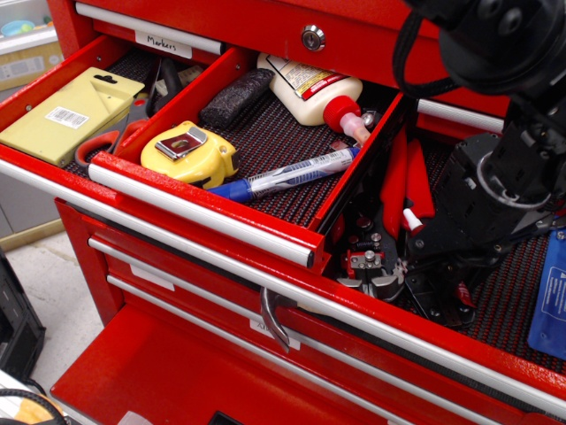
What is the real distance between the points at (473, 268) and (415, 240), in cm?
7.5
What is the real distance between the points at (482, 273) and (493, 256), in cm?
2.0
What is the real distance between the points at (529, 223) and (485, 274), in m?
0.05
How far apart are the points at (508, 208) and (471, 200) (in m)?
0.03
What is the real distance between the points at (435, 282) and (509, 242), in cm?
5.6
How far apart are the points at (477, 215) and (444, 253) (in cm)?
3.5
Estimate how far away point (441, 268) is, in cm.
33.7
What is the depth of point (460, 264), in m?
0.32
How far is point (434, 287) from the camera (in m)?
0.37
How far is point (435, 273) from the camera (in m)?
0.36
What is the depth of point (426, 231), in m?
0.32
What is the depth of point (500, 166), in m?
0.28
